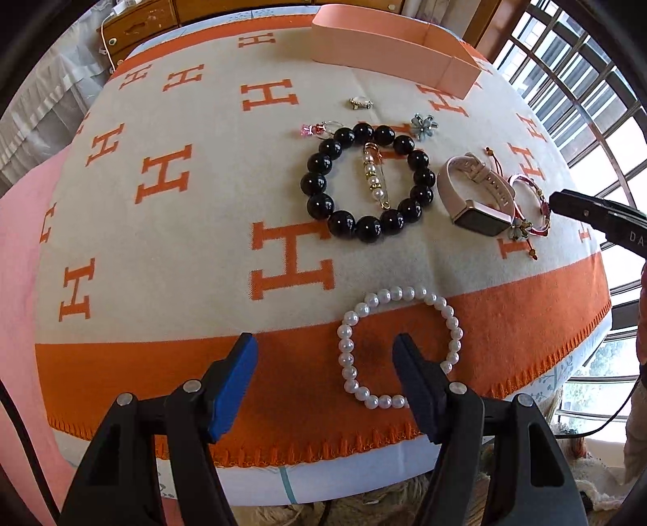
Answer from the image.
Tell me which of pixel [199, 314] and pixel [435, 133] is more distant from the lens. Pixel [435, 133].
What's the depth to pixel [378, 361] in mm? It's 127 millimeters away.
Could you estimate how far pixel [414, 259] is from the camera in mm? Depth: 143 millimeters.
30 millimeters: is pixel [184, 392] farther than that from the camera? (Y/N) Y
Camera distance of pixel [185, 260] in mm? 132 millimeters or so.
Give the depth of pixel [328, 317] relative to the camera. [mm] About 132 millimeters.
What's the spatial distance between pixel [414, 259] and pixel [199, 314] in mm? ~129 millimeters
